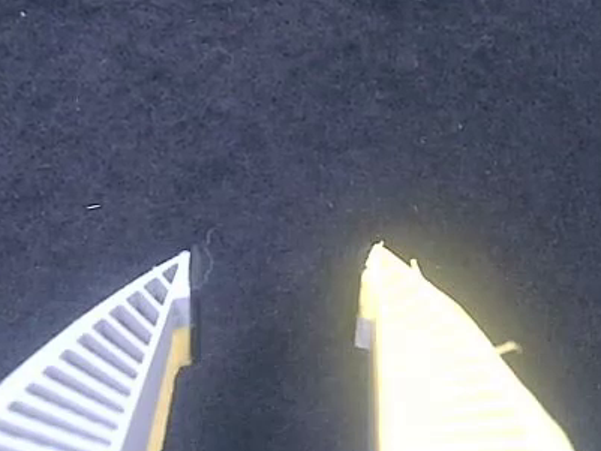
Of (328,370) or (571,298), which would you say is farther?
(571,298)

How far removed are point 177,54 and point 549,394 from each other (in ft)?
0.447

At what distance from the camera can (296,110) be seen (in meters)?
0.188

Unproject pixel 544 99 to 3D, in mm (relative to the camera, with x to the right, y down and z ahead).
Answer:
(77, -40, 217)

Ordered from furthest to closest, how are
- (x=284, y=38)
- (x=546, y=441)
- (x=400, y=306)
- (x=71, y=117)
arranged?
1. (x=284, y=38)
2. (x=71, y=117)
3. (x=400, y=306)
4. (x=546, y=441)

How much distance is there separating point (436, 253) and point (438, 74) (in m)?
0.056

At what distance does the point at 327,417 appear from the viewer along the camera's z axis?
0.170 metres

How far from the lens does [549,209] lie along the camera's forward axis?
0.207 m

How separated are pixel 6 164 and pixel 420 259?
11.0cm

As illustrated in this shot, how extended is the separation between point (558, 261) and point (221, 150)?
4.06 inches

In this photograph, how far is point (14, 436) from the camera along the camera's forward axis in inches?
3.41

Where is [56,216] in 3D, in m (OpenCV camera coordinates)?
(-0.059, -0.002, 0.161)

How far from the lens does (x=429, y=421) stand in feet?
0.298

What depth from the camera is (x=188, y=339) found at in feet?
0.403

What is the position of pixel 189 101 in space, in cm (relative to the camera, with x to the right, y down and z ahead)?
(-3.0, -3.3, 17.9)

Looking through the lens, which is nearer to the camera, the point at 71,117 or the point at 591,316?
the point at 71,117

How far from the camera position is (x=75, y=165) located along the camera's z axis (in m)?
0.166

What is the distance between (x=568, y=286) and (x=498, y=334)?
0.029 m

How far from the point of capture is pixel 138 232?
0.167 metres

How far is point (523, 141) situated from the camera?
0.690 ft

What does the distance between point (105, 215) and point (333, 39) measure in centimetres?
8.4

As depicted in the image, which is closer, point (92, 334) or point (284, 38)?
point (92, 334)

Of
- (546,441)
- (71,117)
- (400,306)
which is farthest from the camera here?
(71,117)
